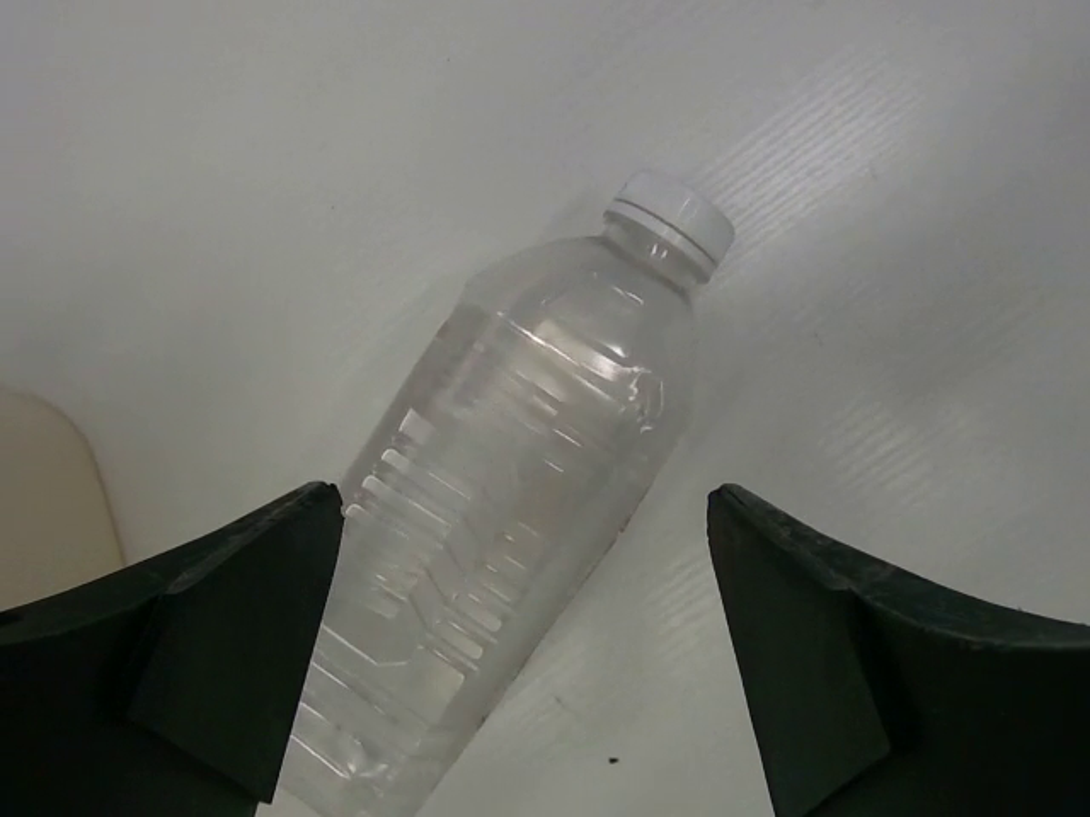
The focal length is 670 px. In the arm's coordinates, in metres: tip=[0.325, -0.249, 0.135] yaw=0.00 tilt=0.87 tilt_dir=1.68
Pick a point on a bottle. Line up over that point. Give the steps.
Bottle: pixel (516, 451)
Going straight down, the gripper lands at: (555, 465)
Gap right in the picture ~ -0.012 m
Gap up in the picture ~ 0.004 m
Picture right, in the arm's axes = (cos(yaw), sin(yaw)) = (cos(0.00), sin(0.00)) = (1.000, 0.000)
Picture up, in the arm's axes = (-sin(yaw), cos(yaw)) = (0.000, 1.000)
Move = gap right * picture right + gap up * picture up = -0.012 * (1.000, 0.000) + 0.004 * (0.000, 1.000) = (-0.012, 0.004) m
New position = tip + move = (0.325, -0.249) + (-0.012, 0.004) = (0.313, -0.245) m
Length of the move = sqrt((-0.012)**2 + 0.004**2) = 0.013 m
Lined up before moving (within 0.02 m)? 0.013 < 0.02, so yes
